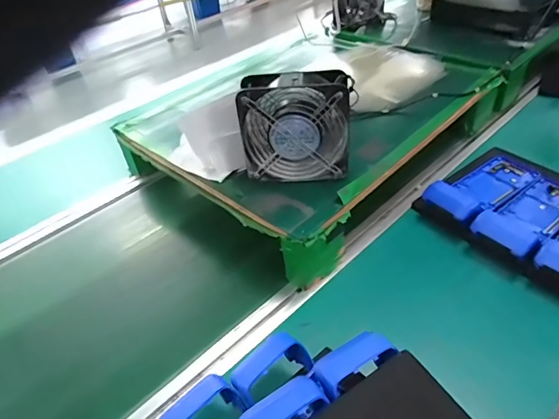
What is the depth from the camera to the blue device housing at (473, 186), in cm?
69.2
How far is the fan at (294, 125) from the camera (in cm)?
59.4
